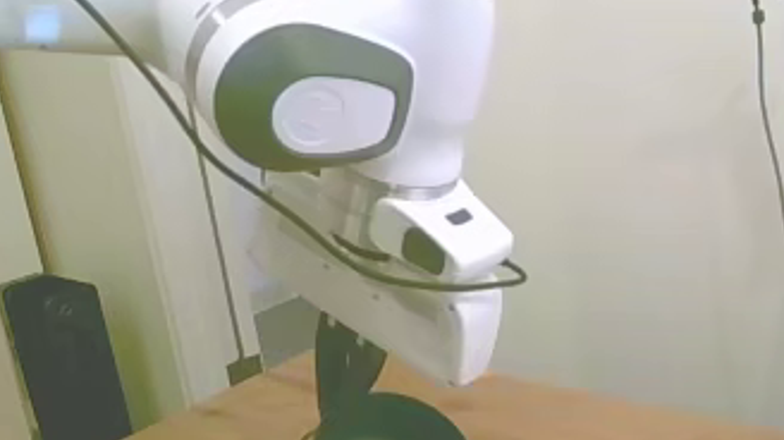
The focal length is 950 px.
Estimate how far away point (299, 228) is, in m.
0.648
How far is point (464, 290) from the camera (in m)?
0.574
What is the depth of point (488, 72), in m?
0.560
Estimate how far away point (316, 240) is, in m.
0.641
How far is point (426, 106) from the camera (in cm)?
54.1
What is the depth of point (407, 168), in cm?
56.2
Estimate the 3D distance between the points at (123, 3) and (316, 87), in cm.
14.3
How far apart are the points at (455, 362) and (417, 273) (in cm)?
6.1
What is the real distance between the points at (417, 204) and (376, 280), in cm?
7.4
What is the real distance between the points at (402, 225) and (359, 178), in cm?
3.8
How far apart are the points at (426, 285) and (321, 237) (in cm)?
9.8
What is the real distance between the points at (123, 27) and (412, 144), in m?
0.181
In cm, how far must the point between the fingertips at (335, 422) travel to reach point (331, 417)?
1.7
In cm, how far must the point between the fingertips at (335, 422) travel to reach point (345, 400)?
3.7
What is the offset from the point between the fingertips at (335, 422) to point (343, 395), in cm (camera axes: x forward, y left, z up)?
-2.8, -0.9, 2.4
